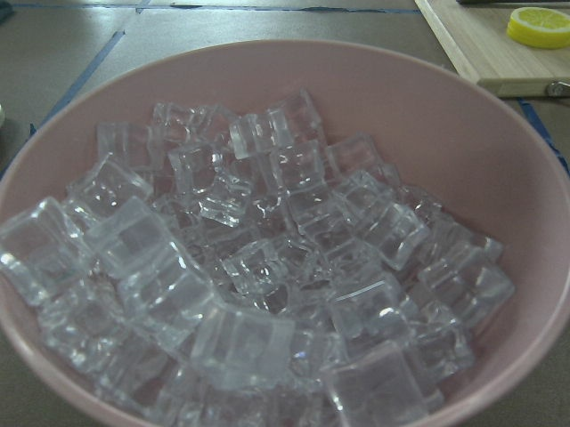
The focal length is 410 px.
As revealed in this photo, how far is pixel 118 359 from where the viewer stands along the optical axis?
12.6 centimetres

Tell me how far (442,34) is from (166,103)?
334mm

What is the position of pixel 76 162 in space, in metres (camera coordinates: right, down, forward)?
(-0.090, -0.023, 0.178)

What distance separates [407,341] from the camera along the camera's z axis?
14.0cm

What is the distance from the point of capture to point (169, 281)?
138 millimetres

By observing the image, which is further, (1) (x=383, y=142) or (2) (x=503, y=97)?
(2) (x=503, y=97)

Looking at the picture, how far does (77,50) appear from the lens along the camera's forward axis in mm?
435

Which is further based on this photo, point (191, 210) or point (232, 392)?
point (191, 210)

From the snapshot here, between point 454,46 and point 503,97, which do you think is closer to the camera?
point 503,97

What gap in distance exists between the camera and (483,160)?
0.187 metres

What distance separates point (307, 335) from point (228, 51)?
15.2 centimetres

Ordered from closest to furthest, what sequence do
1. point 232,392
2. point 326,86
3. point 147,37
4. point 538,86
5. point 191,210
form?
point 232,392
point 191,210
point 326,86
point 538,86
point 147,37

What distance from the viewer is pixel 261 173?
0.209 meters

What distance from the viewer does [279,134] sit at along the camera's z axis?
8.43 inches

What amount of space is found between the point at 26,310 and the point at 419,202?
0.562ft

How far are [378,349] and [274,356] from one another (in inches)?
1.28

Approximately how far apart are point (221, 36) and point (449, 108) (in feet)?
1.072

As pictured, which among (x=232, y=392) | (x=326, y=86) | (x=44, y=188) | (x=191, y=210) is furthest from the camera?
(x=326, y=86)

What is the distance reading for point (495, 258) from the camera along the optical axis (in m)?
0.171

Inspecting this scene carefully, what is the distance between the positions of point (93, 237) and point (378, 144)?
0.152 meters

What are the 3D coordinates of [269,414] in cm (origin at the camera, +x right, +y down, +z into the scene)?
(-0.5, 6.1, 12.8)

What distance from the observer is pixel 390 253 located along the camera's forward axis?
18.3 centimetres

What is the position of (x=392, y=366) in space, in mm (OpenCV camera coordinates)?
(33, 46, 126)
